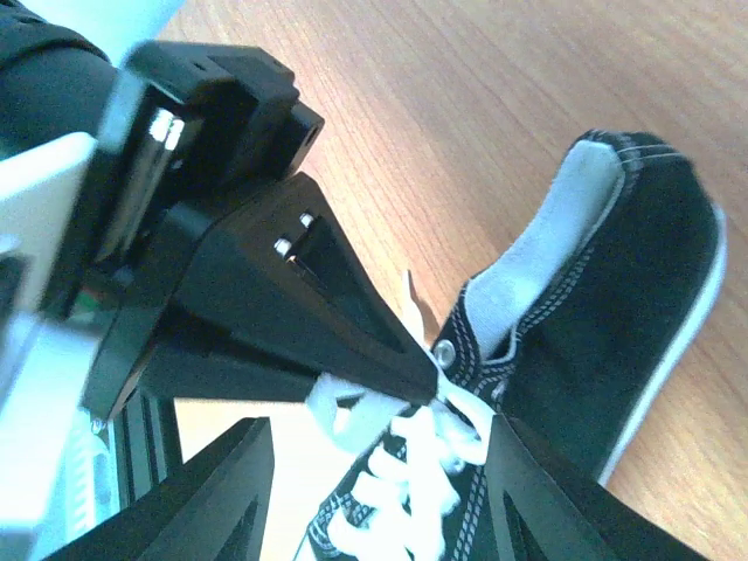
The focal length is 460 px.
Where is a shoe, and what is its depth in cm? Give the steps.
Pixel: (567, 336)
Opposite edges: (450, 315), (604, 481)
Apparent size = sqrt((604 - 450)^2 + (481 - 315)^2) = 226 px
Real size: about 7.8 cm
Distance from the camera = focal length * real size / apparent size = 460 * 7.8 / 226 = 15.9 cm
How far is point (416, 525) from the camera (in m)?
0.16
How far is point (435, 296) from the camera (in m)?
0.23
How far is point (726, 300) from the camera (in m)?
0.17
